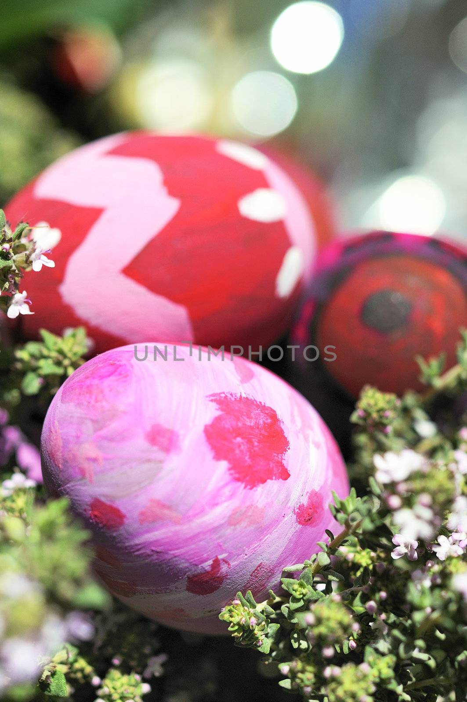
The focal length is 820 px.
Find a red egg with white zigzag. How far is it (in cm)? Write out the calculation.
Position in the image: (167, 241)
Edges: (9, 218), (314, 248)
Span in pixels = sqrt((314 - 9)^2 + (248 - 218)^2) = 306 px
Real span ≈ 5.7 cm
Depth = focal length * real span / span in pixels = 820 * 5.7 / 306 = 15.3 cm
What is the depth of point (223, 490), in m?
0.126
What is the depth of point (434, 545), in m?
0.125
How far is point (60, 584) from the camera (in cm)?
10.3
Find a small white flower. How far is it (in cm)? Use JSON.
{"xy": [396, 465], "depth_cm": 11.9}
